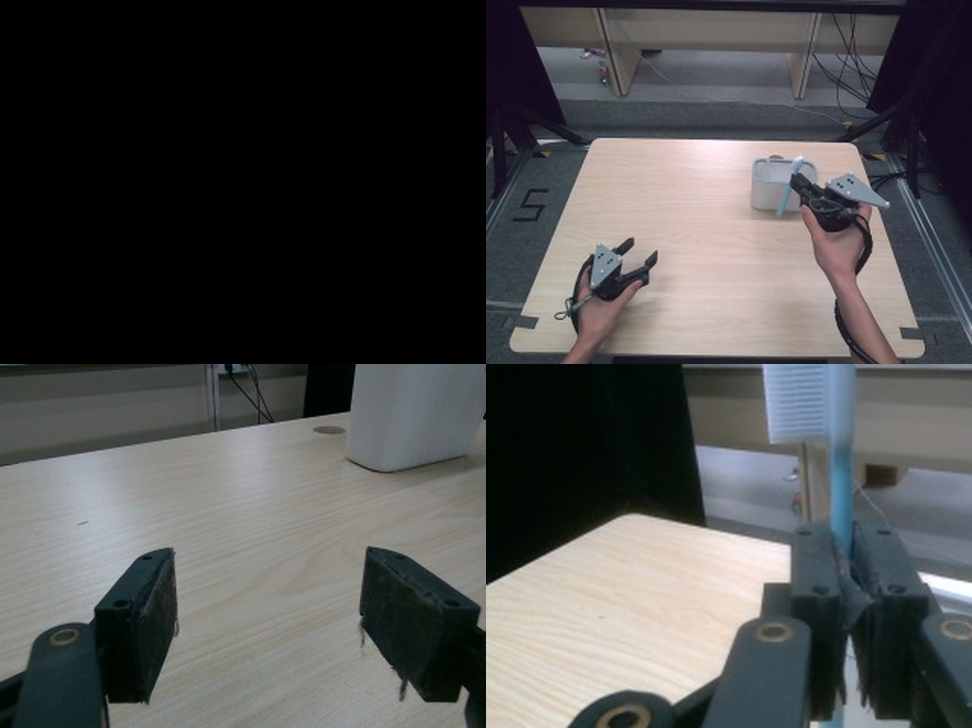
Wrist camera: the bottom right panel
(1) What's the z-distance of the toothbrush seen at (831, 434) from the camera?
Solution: approx. 0.090 metres
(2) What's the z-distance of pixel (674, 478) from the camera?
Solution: approx. 1.492 metres
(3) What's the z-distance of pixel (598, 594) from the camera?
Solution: approx. 0.539 metres
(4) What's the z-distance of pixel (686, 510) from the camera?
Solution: approx. 1.516 metres
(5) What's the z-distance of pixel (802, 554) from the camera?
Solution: approx. 0.092 metres
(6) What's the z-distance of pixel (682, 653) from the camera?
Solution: approx. 0.428 metres
